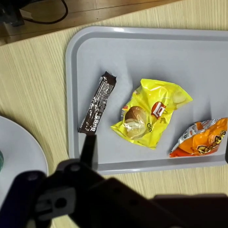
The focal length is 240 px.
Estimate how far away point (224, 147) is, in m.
0.580
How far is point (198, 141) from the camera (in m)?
0.496
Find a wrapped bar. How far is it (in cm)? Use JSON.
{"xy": [98, 103], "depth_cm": 45.8}
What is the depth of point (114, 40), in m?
0.453
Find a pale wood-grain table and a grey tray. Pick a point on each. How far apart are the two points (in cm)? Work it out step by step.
Pale wood-grain table: at (13, 79), depth ≈ 44.4 cm
Grey tray: at (184, 59), depth ≈ 49.1 cm
Offset in the image plane ≈ 33.2 cm
Depth offset = 49.1 - 44.4 = 4.7 cm
Total distance = sqrt(offset in the image plane^2 + depth offset^2) = sqrt(33.2^2 + 4.7^2) = 33.5 cm
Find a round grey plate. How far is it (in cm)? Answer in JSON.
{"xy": [18, 154], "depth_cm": 48.7}
